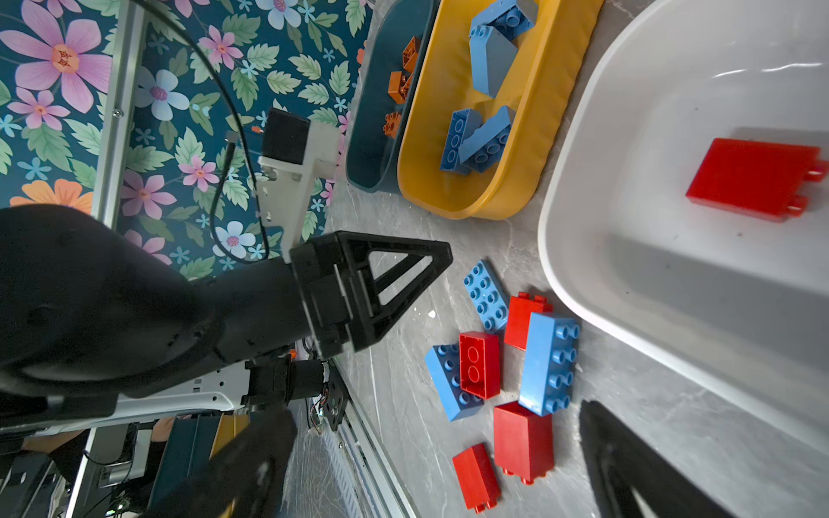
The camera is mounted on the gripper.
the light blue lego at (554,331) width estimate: 3.5 centimeters
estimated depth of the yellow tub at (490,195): 22.0 centimeters
